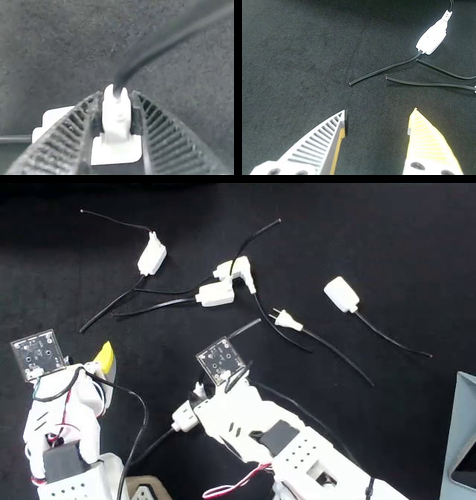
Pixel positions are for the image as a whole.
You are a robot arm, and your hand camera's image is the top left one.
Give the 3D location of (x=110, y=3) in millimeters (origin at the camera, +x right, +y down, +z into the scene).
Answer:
(-4, -53, 174)

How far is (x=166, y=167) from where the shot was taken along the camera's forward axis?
0.09 metres

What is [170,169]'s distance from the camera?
0.289ft

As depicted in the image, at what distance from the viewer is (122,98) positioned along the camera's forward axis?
0.12 meters

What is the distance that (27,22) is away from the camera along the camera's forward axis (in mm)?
182

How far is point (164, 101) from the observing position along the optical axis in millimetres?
156

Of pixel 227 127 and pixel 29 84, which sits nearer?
pixel 227 127

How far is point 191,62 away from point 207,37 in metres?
0.02

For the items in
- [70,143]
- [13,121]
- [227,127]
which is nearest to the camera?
[70,143]

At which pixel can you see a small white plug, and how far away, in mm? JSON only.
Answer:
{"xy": [117, 128], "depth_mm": 124}

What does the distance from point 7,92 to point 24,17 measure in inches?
1.93

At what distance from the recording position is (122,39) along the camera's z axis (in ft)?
0.55

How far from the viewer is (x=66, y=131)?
10.5 cm

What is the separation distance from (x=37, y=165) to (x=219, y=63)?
0.362ft

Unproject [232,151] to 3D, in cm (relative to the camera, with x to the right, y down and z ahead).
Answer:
(5.9, 3.3, 14.4)

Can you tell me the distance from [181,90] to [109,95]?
0.05 metres

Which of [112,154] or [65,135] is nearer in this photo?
[65,135]

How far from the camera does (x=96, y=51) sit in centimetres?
16.9
